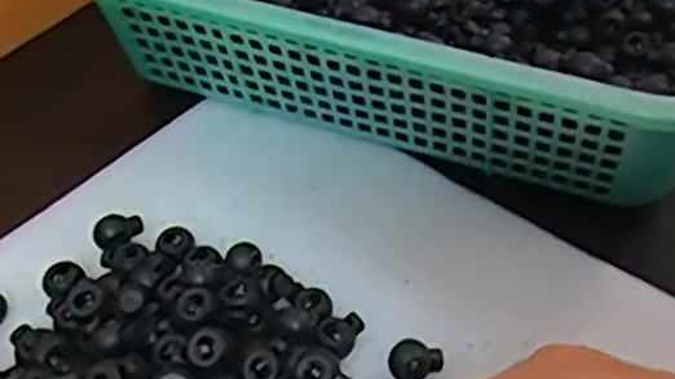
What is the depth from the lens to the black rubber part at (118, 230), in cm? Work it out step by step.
Edge pixels: (93, 238), (141, 218)
True size parallel to the image plane ≈ 2.5 cm
Size in the image = √((141 - 93)² + (238 - 218)²) = 52 px
Focal length ≈ 800 px
Depth = focal length · true size / size in the image = 800 · 2.5 / 52 = 38.5 cm
